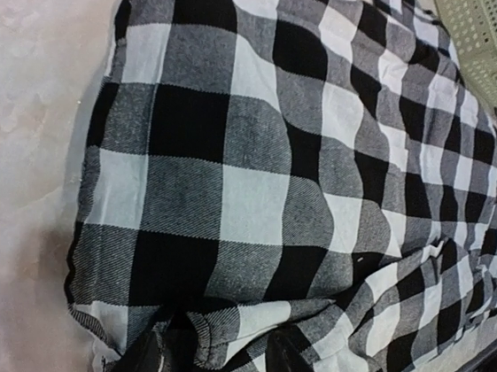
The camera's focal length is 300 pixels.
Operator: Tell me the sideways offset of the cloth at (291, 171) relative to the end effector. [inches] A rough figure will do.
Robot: 2 in right
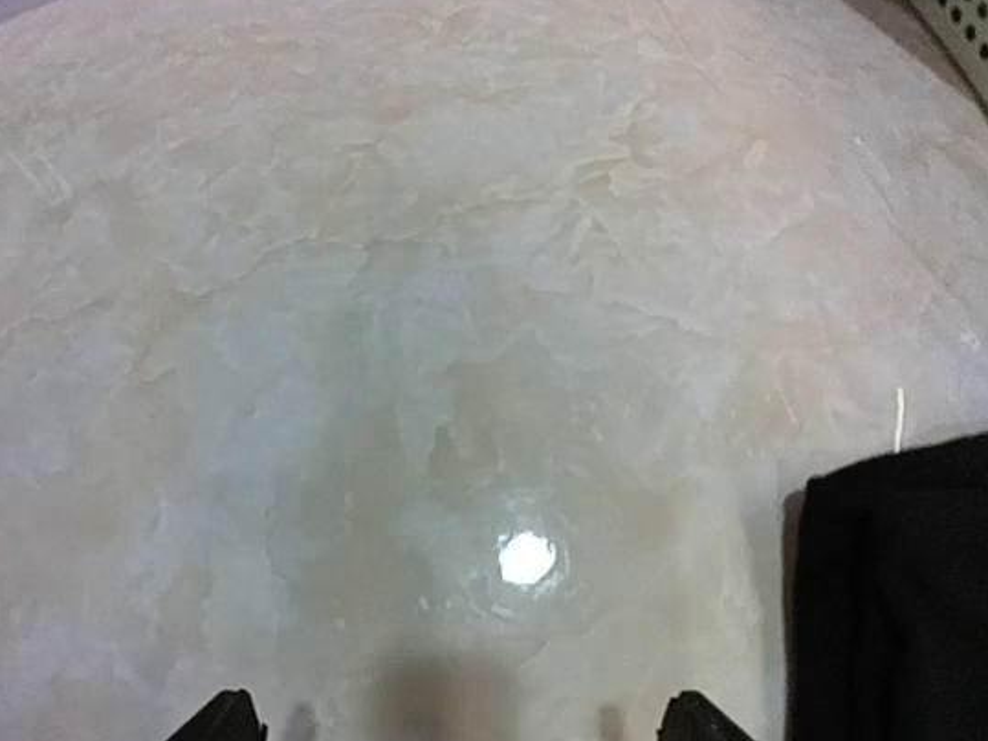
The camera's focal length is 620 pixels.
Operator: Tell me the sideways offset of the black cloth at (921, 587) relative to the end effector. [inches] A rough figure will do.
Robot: 5 in right
